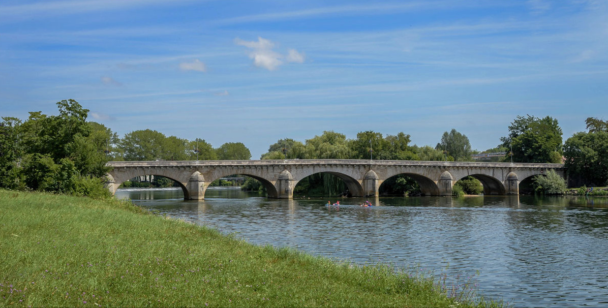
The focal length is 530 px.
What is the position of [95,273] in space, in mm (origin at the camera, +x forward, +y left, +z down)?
(13449, 5296, 3047)

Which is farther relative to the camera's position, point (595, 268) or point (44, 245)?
point (595, 268)

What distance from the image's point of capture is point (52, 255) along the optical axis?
1456cm

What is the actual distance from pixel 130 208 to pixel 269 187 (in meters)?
40.8

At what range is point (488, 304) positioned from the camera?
1559cm

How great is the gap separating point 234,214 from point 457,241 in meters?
23.7

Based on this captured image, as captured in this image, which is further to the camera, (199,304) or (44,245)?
(44,245)

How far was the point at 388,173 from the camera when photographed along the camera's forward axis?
252ft

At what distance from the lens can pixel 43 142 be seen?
145 feet

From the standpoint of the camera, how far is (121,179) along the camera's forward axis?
209ft

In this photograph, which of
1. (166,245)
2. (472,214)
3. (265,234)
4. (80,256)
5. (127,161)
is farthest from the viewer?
(127,161)

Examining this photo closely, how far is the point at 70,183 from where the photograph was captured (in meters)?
41.0

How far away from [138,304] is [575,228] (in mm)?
34616

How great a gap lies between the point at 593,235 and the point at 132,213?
1135 inches

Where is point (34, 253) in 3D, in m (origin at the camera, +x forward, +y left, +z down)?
(14.47, 7.37, 2.72)

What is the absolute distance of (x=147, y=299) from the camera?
1181cm

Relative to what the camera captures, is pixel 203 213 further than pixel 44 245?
Yes

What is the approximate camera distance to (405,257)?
2544 cm

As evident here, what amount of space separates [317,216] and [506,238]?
18.5 meters

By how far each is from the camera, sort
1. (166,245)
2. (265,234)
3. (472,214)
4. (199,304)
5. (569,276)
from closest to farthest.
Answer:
(199,304), (166,245), (569,276), (265,234), (472,214)

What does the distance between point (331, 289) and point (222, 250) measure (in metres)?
6.39

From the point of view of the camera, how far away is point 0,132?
148 feet

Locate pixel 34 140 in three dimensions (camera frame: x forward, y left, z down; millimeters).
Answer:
(47664, 24322, -1258)
